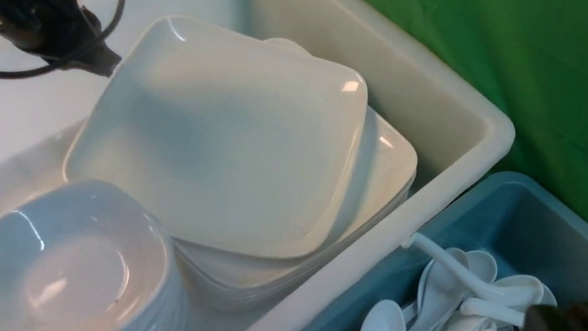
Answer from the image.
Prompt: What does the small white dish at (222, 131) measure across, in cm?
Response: 24.2 cm

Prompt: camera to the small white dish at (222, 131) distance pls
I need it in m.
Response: 0.550 m

